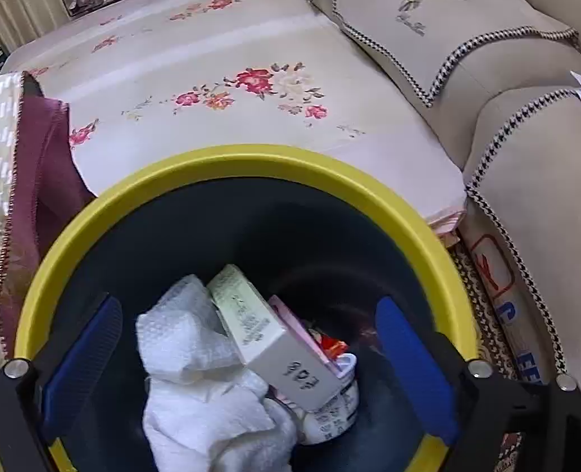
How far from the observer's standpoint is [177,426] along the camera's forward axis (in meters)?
0.18

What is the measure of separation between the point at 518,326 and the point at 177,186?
0.74 meters

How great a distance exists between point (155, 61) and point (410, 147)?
0.95m

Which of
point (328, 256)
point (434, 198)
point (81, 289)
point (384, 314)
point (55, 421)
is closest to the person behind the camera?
point (55, 421)

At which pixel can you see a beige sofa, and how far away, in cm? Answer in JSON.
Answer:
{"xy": [465, 23], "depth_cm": 57.4}

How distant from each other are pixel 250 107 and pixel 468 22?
0.61 metres

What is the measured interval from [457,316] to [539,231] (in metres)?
0.48

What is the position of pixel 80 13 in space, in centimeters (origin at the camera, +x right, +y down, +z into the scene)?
(-132.7, -143.2, 157.5)

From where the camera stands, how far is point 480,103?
57.0 cm

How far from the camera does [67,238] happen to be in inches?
6.64

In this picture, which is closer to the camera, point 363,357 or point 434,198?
point 363,357

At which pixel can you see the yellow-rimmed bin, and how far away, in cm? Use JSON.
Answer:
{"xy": [207, 169], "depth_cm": 19.1}

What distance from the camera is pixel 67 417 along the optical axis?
2.54 inches

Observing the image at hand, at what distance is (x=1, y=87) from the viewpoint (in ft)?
0.70

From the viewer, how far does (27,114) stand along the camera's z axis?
232mm

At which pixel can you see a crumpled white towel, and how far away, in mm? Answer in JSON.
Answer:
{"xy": [217, 422], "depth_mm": 183}

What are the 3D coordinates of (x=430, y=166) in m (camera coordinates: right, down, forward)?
(0.329, -0.155, 0.748)

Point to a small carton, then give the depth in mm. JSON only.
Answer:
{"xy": [273, 336], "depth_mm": 183}

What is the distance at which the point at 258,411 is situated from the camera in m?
0.20

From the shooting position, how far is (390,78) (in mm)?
886

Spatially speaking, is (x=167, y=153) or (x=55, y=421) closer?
(x=55, y=421)
